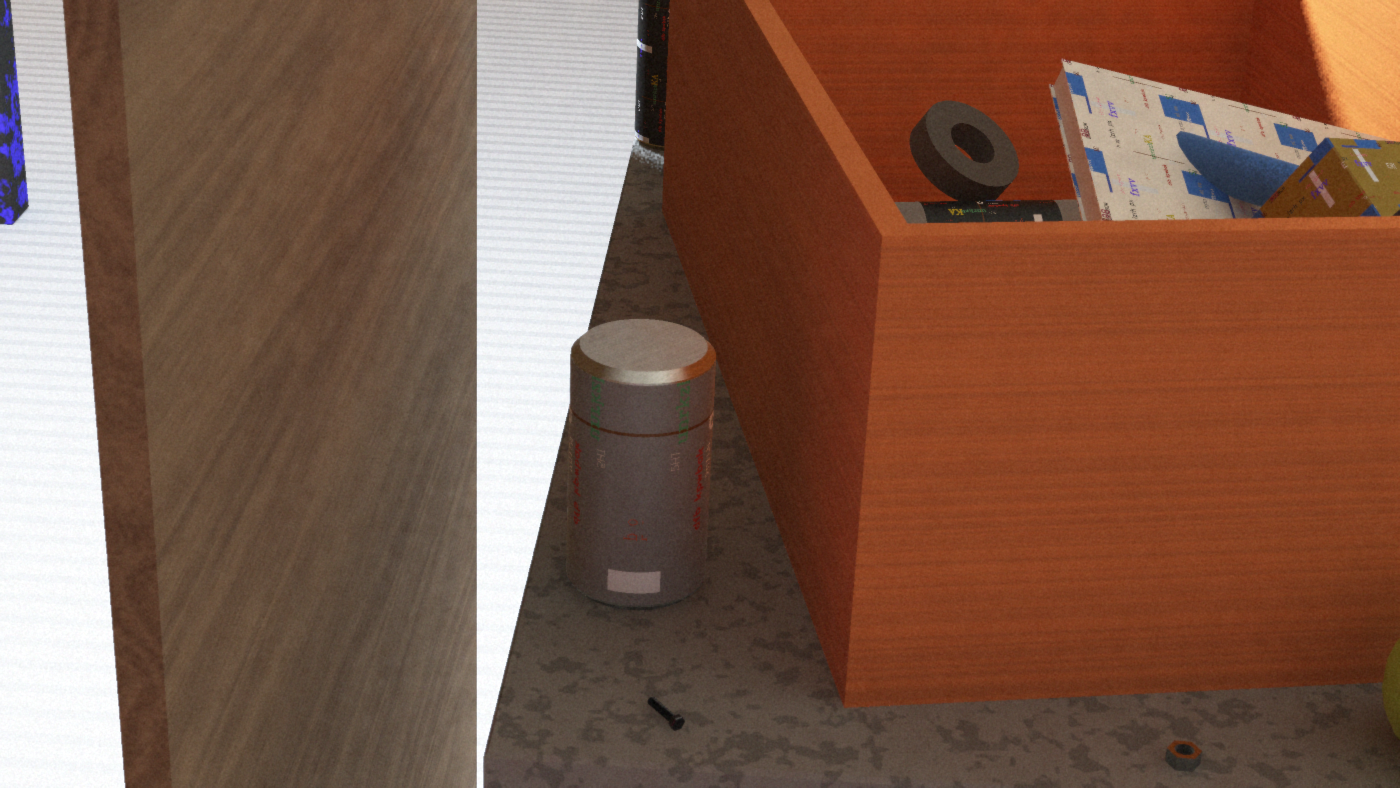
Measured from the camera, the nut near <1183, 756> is 96.8 cm away.
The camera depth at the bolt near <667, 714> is 98.5 cm.
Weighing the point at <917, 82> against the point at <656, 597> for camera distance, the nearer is the point at <656, 597>.
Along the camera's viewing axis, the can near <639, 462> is 103.2 cm out.
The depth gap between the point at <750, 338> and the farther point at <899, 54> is 28.8 cm.
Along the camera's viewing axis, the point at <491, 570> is 259.5 cm out.
